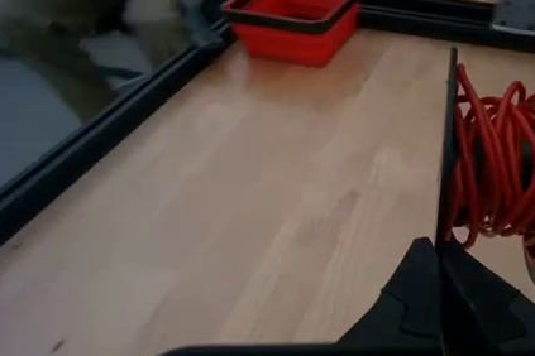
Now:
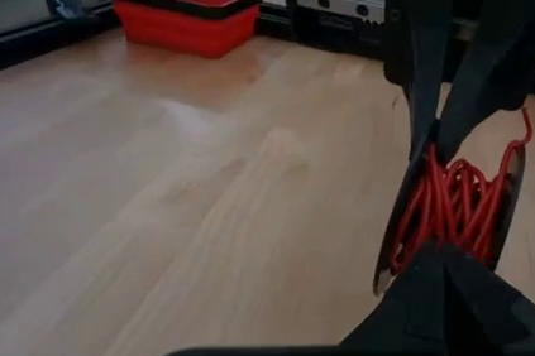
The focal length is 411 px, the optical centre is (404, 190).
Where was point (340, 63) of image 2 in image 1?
[440, 56]
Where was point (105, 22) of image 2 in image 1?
[230, 38]
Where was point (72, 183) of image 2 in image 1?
[224, 225]
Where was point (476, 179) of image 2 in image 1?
moved
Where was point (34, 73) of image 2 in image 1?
[183, 106]
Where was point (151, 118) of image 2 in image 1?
[275, 147]
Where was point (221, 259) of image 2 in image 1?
[344, 303]
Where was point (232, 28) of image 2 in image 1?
[335, 35]
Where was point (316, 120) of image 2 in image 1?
[419, 136]
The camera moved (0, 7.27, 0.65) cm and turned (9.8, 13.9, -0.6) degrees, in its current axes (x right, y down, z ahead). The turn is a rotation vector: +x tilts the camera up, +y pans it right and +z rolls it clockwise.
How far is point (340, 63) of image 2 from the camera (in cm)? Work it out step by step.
Match in image 1: (440, 56)
Lens distortion: small
With the camera's turn undone = (440, 56) rotated by (-9.8, -13.9, 0.6) degrees = (341, 130)
Parallax in y = 130 - 63 = 67 px
Pixels from centre = 130 - 190 = -60 px
Depth = (focal length * move down - pixels from centre * move ahead) / parallax = (411 * 7.27 - (-60) * 0.65) / 67 = (2987.97 - (-39)) / 67 = 3026.97 / 67 = 45.2 cm
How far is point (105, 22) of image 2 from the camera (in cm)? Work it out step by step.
Match in image 1: (230, 38)
Lens distortion: small
With the camera's turn undone = (230, 38) rotated by (-9.8, -13.9, 0.6) degrees = (111, 96)
Parallax in y = 96 - 22 = 74 px
Pixels from centre = 96 - 190 = -94 px
Depth = (focal length * move down - pixels from centre * move ahead) / parallax = (411 * 7.27 - (-94) * 0.65) / 74 = (2987.97 - (-61.1)) / 74 = 3049.07 / 74 = 41.2 cm
